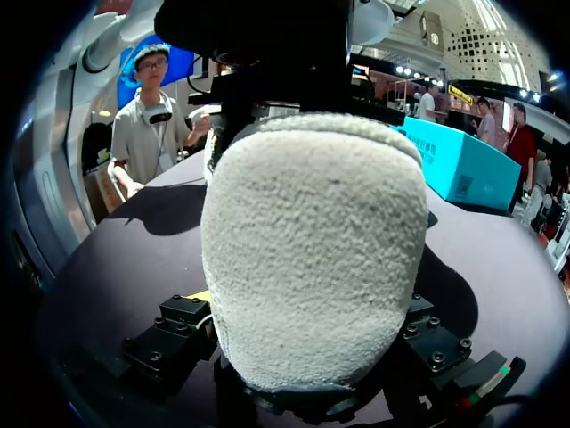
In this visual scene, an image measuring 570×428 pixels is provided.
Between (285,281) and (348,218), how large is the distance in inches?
0.87

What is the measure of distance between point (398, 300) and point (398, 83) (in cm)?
666.4

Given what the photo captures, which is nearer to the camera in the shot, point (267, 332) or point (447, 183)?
point (267, 332)

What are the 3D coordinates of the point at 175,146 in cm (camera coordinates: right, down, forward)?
(-69.7, -41.2, 84.5)

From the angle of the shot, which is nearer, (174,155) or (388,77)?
(174,155)

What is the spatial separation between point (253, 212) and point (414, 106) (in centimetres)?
494.7

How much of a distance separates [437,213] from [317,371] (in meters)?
0.302

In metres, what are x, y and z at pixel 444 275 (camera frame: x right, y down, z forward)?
(0.151, 0.058, 0.142)

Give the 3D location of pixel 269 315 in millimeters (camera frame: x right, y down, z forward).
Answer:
(-8, 27, 47)

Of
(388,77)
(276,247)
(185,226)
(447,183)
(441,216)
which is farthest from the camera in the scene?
(388,77)

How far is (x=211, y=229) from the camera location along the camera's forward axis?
51 millimetres

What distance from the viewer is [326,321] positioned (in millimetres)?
45

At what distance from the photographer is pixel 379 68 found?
399.0 centimetres

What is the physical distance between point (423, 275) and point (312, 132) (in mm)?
175

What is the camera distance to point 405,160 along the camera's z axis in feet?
0.135

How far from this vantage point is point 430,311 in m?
0.062

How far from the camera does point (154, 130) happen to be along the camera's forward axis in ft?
2.230

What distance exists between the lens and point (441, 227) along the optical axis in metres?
0.212

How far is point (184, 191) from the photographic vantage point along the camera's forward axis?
28.7 cm

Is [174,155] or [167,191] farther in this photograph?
[174,155]

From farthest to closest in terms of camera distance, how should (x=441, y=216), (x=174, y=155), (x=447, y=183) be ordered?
(x=174, y=155) > (x=447, y=183) > (x=441, y=216)

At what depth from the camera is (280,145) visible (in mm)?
43

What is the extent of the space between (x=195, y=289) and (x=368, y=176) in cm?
15.2
